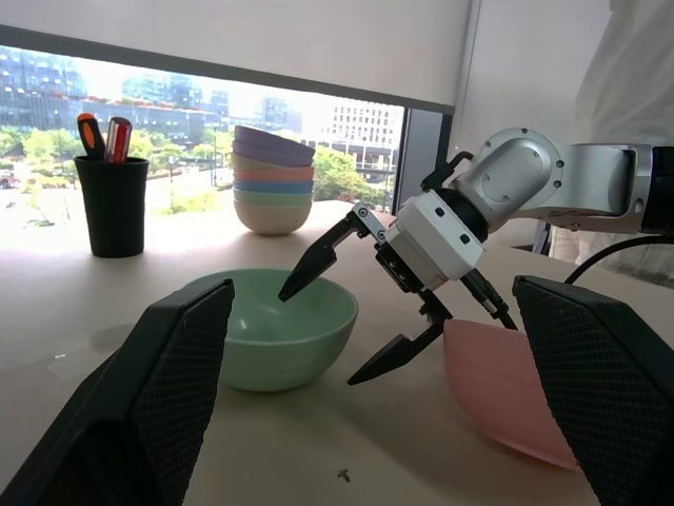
what length is the black cup
Roughly is fine.
0.12 metres
Distance from the pink bowl near (x=302, y=173) to the green bowl near (x=251, y=197)? Roughly is fine.
0.09 metres
distance camera the green bowl near (x=251, y=197)
Roughly is fine.
0.64 metres
